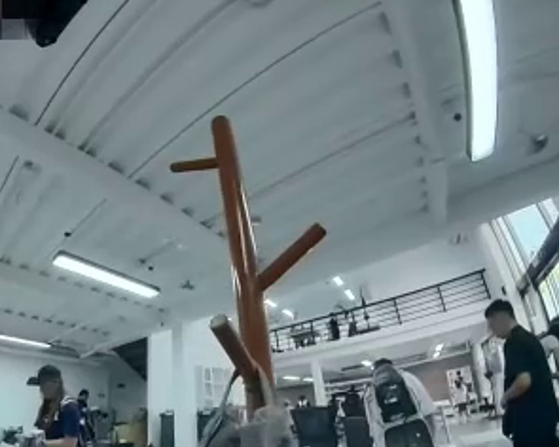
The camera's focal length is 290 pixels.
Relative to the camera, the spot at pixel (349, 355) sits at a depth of 7.78 m.
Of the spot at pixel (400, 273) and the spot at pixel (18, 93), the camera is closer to the spot at pixel (18, 93).
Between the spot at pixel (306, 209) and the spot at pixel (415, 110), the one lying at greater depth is the spot at pixel (306, 209).
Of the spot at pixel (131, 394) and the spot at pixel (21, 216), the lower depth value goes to the spot at pixel (21, 216).
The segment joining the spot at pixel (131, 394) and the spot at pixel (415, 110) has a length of 5.55 m.
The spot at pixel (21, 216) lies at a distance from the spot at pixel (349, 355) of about 8.21 m.
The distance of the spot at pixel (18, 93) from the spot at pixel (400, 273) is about 8.75 m.
